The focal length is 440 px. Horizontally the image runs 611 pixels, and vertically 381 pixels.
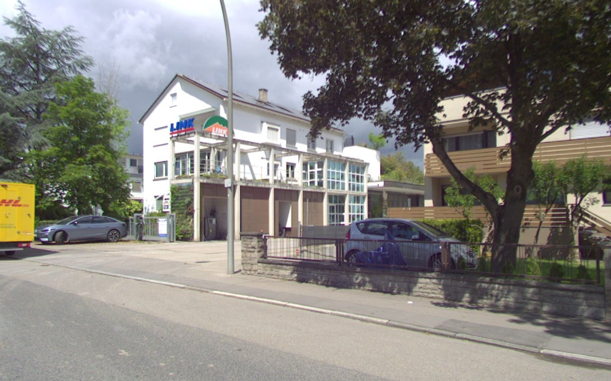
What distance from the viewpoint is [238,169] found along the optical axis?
2838cm

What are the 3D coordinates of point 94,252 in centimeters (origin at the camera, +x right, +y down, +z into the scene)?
(-939, 267, 1888)

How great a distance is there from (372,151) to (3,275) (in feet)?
124

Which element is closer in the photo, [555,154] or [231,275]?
[231,275]

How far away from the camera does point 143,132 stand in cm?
3711

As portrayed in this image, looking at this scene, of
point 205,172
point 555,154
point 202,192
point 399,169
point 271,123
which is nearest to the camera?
point 555,154

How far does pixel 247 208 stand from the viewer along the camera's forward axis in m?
29.3

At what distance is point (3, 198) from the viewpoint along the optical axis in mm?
15726

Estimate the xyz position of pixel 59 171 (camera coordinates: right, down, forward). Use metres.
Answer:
(-14.56, -1.10, 25.20)

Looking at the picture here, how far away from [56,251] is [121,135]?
13.6 m

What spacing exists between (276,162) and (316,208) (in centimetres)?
493

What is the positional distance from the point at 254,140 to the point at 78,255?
18.1 metres

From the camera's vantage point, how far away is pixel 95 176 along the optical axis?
2753 centimetres

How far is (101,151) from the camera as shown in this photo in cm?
2735

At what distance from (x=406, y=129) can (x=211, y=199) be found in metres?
19.6

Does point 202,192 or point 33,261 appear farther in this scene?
point 202,192

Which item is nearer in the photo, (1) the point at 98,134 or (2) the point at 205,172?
(1) the point at 98,134

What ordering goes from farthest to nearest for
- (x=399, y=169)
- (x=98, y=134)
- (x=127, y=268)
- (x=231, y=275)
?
(x=399, y=169) > (x=98, y=134) > (x=127, y=268) > (x=231, y=275)

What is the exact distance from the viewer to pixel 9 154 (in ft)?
87.6

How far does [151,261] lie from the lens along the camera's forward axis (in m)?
15.3

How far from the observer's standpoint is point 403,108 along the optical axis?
28.7 feet

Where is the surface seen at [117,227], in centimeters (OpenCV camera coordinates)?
(-1081, 206, 2453)

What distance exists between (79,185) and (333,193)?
19.7 m
